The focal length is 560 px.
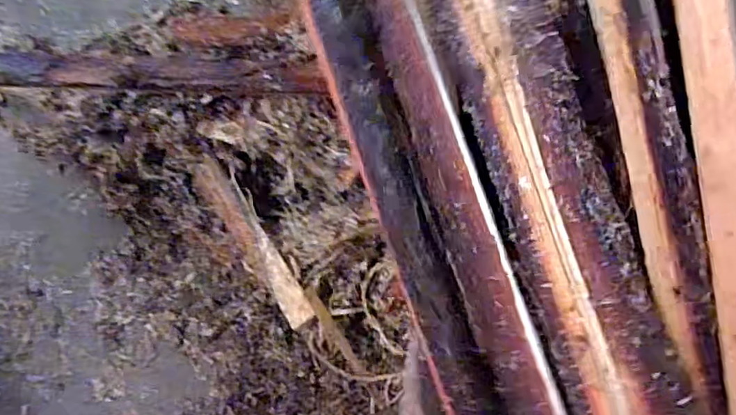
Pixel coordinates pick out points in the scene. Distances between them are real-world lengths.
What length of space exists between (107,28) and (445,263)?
246 mm

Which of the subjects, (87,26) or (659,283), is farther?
(87,26)

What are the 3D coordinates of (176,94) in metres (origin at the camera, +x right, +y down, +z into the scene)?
(-0.104, -0.061, 0.302)

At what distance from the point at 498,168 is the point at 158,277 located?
211 millimetres

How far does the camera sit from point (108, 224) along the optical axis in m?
0.327

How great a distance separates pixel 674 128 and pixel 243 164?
21.1 centimetres

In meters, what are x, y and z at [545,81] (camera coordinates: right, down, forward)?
(0.068, -0.048, 0.214)

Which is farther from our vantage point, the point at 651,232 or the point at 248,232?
the point at 248,232

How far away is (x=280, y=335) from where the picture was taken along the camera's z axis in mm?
322

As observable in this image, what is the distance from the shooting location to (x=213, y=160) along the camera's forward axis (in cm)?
31.0

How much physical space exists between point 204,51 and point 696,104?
24.1 cm

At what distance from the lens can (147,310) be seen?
326mm

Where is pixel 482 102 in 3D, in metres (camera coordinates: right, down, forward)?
(0.046, -0.042, 0.222)

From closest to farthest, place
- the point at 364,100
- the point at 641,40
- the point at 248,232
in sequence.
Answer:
1. the point at 641,40
2. the point at 364,100
3. the point at 248,232

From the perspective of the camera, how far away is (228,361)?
1.067ft

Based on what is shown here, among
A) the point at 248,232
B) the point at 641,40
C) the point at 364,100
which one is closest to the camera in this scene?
the point at 641,40

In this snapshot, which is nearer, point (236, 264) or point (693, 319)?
point (693, 319)

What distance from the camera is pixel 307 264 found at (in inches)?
11.95

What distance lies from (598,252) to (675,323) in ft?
0.146

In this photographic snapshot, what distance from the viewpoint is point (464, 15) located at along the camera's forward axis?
0.220 meters

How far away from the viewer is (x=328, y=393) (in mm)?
322

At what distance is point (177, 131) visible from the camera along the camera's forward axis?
1.009 ft

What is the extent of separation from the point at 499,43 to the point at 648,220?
9.1 centimetres
